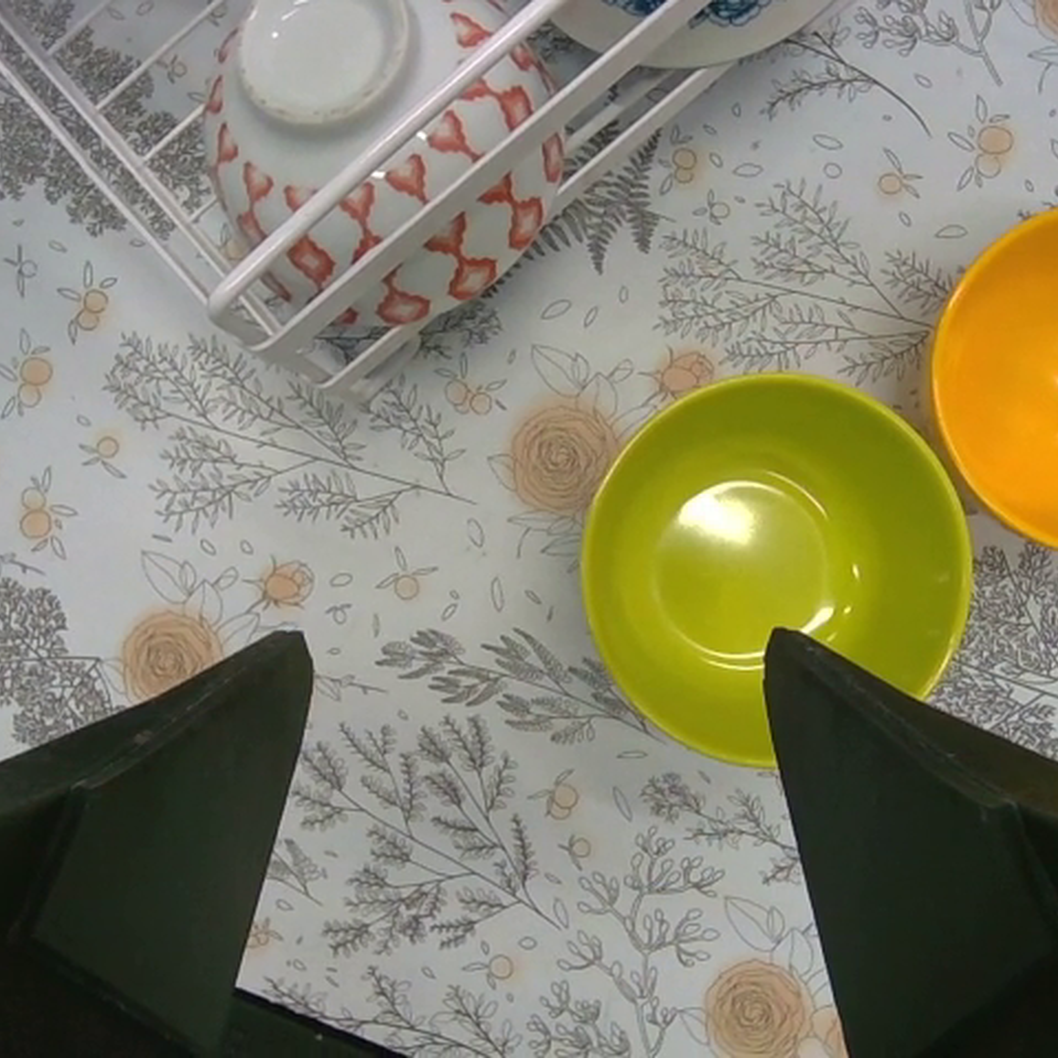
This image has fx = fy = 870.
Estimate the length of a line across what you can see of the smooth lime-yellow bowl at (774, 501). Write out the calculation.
True size ≈ 11.1 cm
Edges: (597, 642), (946, 478)
Apparent size = √((946 - 597)² + (642 - 478)²) = 386 px
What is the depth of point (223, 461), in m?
0.34
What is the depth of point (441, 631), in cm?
33.1
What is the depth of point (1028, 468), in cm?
30.5
